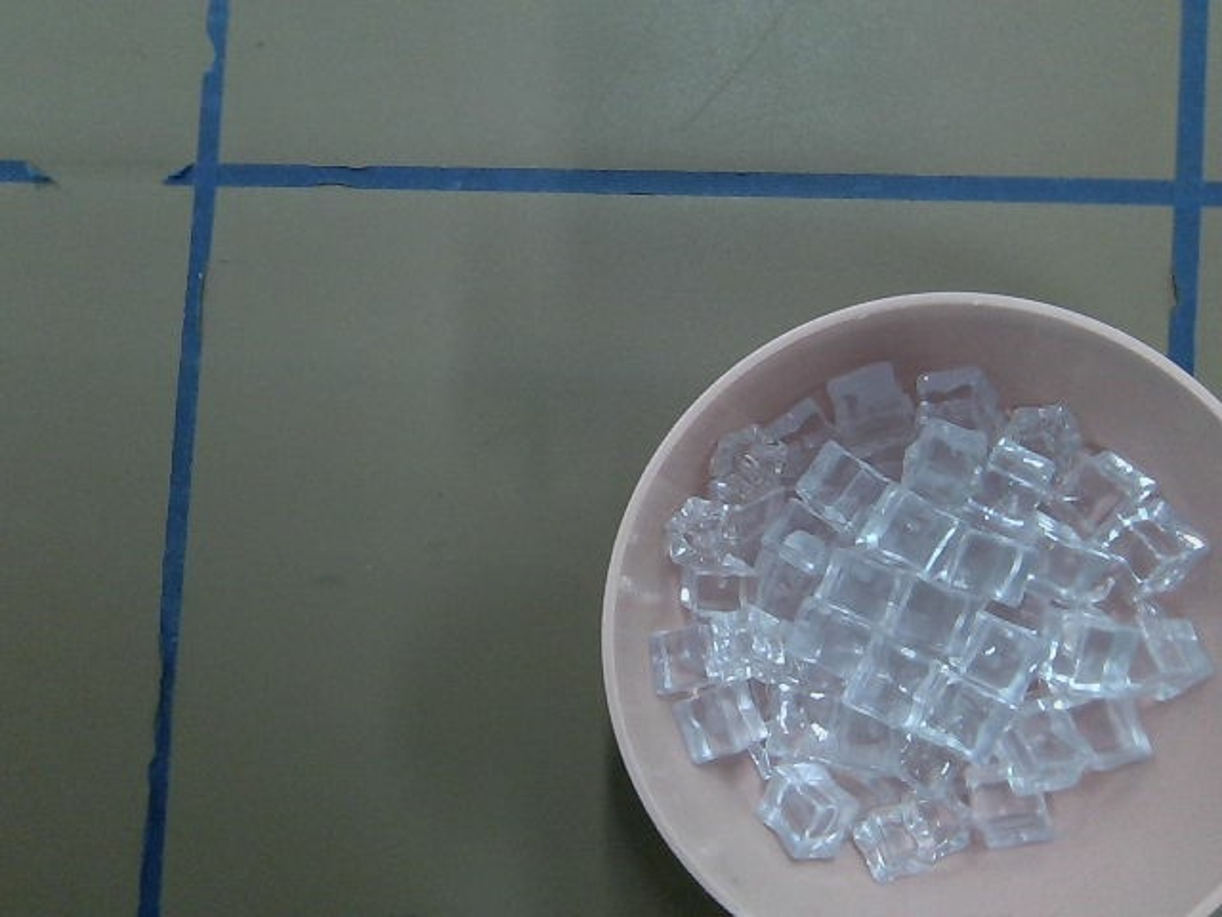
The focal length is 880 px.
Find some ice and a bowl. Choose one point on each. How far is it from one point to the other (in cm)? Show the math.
Ice: pixel (808, 810), depth ~ 30.0 cm
Bowl: pixel (1135, 851), depth ~ 27.3 cm
Offset across the image ~ 9.6 cm
Depth offset = 30.0 - 27.3 = 2.7 cm
Total distance = sqrt(offset across the image**2 + depth offset**2) = sqrt(9.6**2 + 2.7**2) = 10.0 cm
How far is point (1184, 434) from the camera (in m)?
0.26
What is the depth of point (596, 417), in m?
0.36
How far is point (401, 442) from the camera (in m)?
0.37
